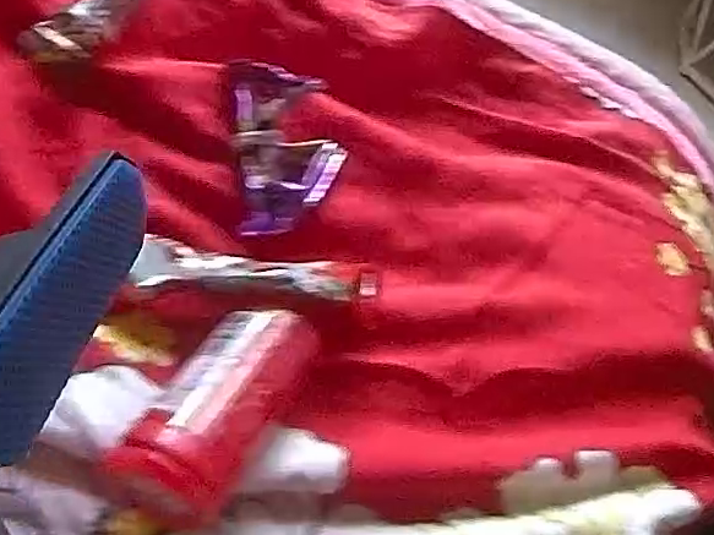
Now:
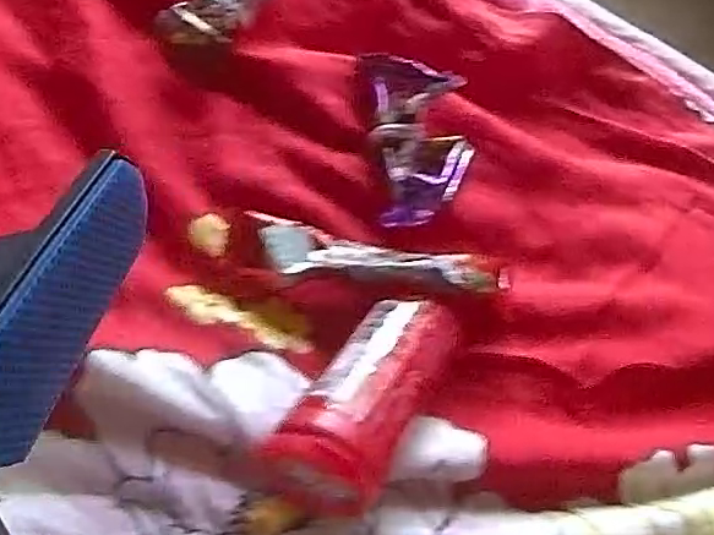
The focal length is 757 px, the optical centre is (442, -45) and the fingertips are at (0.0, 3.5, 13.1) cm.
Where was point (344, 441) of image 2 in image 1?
[178, 455]
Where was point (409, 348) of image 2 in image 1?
[259, 359]
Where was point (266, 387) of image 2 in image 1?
[119, 400]
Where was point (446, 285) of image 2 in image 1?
[300, 294]
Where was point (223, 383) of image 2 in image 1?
[77, 397]
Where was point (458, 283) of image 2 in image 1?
[313, 292]
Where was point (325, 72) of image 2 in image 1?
[191, 82]
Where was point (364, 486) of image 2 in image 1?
[200, 501]
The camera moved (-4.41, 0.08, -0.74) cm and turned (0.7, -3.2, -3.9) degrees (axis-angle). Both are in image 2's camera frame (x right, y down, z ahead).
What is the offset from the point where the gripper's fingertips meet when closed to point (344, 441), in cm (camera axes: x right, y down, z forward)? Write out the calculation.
Match in image 1: (178, 455)
Lens distortion: too large to triangulate
Depth by eye ≈ 17.0 cm
Right of the camera ≈ -2.6 cm
Down from the camera ≈ 12.9 cm
From the fingertips = (right, down, depth) − fingertips = (-2.6, 12.9, 17.0) − (0.0, 3.5, 13.1) = (-2.6, 9.4, 3.9) cm
Would closing now pinch that exact spot? no
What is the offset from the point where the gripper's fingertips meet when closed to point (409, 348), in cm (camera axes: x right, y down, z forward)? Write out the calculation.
Match in image 1: (259, 359)
Lens distortion: too large to triangulate
Depth by eye ≈ 21.5 cm
Right of the camera ≈ -1.0 cm
Down from the camera ≈ 12.4 cm
From the fingertips = (right, down, depth) − fingertips = (-1.0, 12.4, 21.5) − (0.0, 3.5, 13.1) = (-1.0, 8.9, 8.4) cm
Would closing now pinch that exact spot? no
